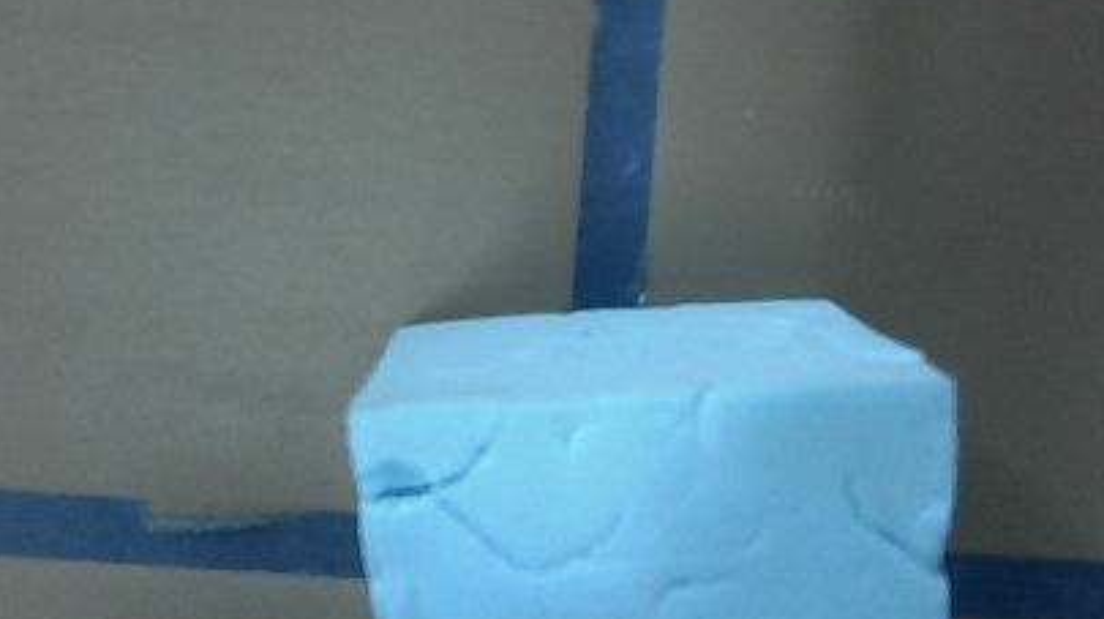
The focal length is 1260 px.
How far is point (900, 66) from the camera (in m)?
0.18
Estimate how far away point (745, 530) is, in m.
0.13
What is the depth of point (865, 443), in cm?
12.8
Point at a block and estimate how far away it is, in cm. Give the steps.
Location: (658, 527)
Edge pixels: (374, 610), (947, 610)
Apparent span = 947 − 374 = 573 px
Actual span ≈ 6.0 cm
Distance = focal length × actual span ÷ apparent span = 1260 × 6.0 ÷ 573 = 13.2 cm
